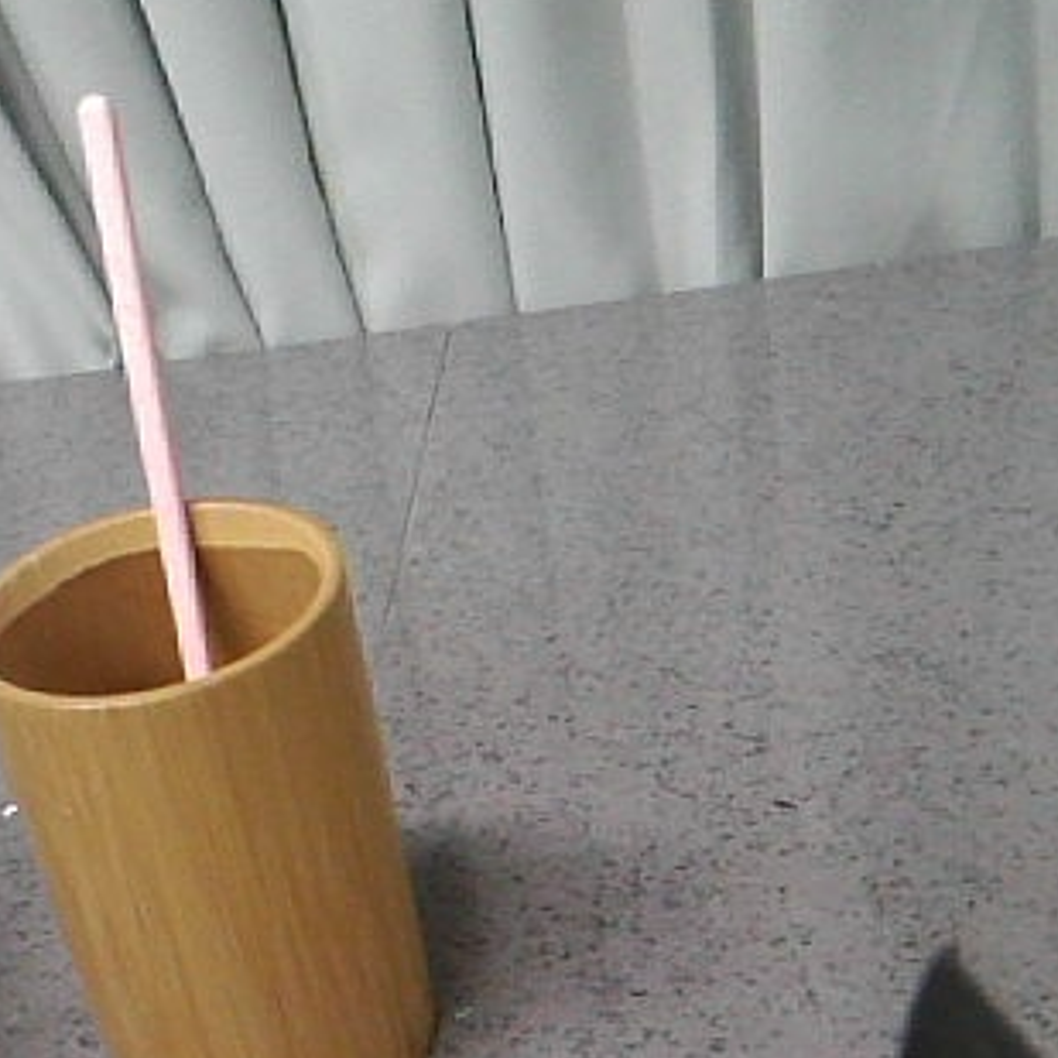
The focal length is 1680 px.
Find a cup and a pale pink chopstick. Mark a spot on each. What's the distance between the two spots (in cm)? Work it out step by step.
Cup: pixel (213, 826), depth ≈ 33.1 cm
Pale pink chopstick: pixel (97, 124), depth ≈ 36.2 cm
Gap across the image ≈ 15.0 cm
Depth gap = 36.2 − 33.1 = 3.1 cm
Straight-line distance = √(gap across the image² + depth gap²) = √(15.0² + 3.1²) = 15.3 cm
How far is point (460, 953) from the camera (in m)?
0.43
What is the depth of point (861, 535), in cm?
55.6
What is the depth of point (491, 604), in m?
0.57
